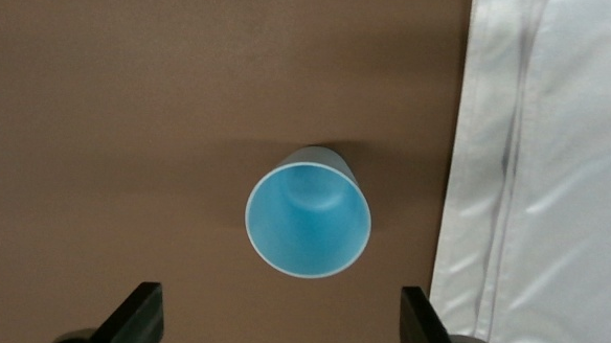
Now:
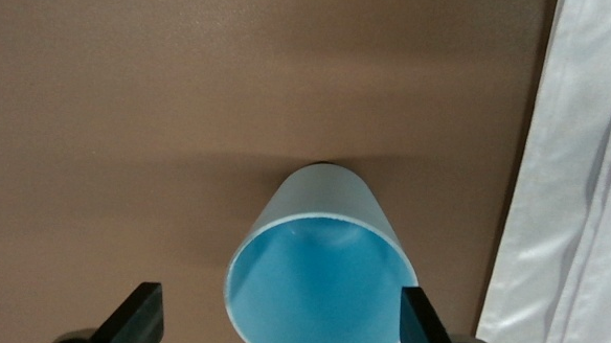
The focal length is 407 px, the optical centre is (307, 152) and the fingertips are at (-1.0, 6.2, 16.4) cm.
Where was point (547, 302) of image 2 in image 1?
[483, 251]
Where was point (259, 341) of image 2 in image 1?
[269, 256]
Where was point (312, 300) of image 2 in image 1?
[304, 241]
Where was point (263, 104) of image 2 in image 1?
[270, 104]
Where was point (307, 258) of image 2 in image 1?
[301, 214]
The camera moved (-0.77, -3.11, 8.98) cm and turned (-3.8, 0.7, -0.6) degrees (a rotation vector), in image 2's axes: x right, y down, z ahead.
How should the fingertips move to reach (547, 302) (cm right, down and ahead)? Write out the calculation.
Match in image 1: (483, 251)
Lens distortion: small
Without the rotation = (483, 251) rotated by (3.8, -0.7, 0.6) degrees = (474, 224)
Parallax in y = 224 - 302 = -78 px
Pixels from centre = 224 - 152 = 72 px
Depth = (focal length * move down - pixels from centre * move ahead) / parallax = (407 * (-3.11) - 72 * 8.98) / (-78) = (-1265.77 - 646.56) / (-78) = -1912.33 / (-78) = 24.5 cm
Right of the camera: about 14.6 cm
Down from the camera: about 9.2 cm
From the fingertips = (right, down, depth) - fingertips = (14.6, 9.2, 24.5) - (-1.0, 6.2, 16.4) = (15.6, 3.0, 8.1) cm
If I closed now, would that point be between the fingertips? no
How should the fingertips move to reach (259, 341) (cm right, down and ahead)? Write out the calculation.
Match in image 1: (269, 256)
Lens distortion: small
Without the rotation = (269, 256) rotated by (3.8, -0.7, 0.6) degrees = (264, 227)
Parallax in y = 227 - 341 = -114 px
Pixels from centre = 227 - 152 = 75 px
Depth = (focal length * move down - pixels from centre * move ahead) / parallax = (407 * (-3.11) - 75 * 8.98) / (-114) = (-1265.77 - 673.5) / (-114) = -1939.27 / (-114) = 17.0 cm
Right of the camera = (x - centre x) * depth / focal length = (259 - 307) * 17.0 / 407 = -2.0 cm
Down from the camera = (y - centre y) * depth / focal length = (341 - 152) * 17.0 / 407 = 7.9 cm
From the fingertips = (right, down, depth) - fingertips = (-2.0, 7.9, 17.0) - (-1.0, 6.2, 16.4) = (-1.0, 1.7, 0.6) cm
If I closed now, would that point be between the fingertips? maybe
